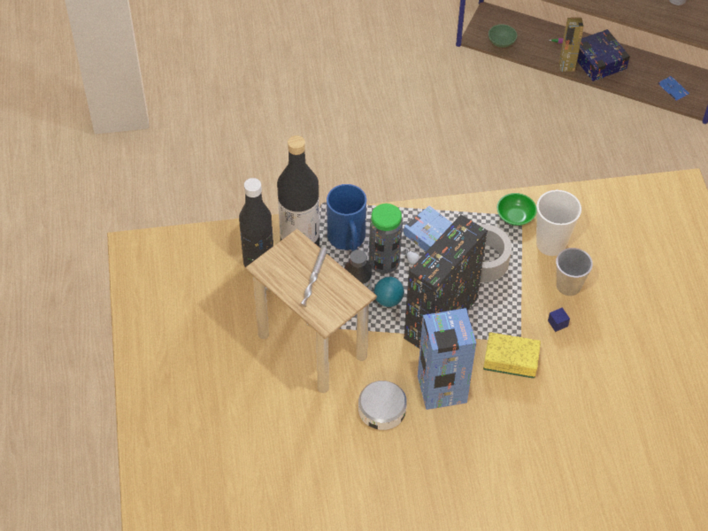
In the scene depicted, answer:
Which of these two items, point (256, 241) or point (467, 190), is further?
point (467, 190)

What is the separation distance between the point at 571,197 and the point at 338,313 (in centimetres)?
55.3

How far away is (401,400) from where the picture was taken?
237.9cm

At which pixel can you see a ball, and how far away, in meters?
(388, 291), 2.491 meters

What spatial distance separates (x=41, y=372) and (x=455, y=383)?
154.6cm

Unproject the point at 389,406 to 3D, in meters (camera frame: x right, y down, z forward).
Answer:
(0.063, 0.247, 2.371)

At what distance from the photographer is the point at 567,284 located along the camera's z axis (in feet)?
8.253

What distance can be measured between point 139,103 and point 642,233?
1.795 meters

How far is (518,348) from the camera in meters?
2.442

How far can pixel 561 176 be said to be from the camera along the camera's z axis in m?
3.934

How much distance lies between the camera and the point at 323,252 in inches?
92.00

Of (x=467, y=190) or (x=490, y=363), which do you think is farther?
(x=467, y=190)

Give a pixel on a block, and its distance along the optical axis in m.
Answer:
(558, 319), 2.488 m

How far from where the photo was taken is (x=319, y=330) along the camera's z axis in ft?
7.412

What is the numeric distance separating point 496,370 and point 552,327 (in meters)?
0.146

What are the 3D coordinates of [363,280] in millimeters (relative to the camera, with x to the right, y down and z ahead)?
(17, 28, 2460)

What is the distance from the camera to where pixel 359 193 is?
256.5 centimetres

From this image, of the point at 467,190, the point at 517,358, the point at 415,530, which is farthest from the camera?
the point at 467,190

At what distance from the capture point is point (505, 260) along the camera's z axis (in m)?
2.539
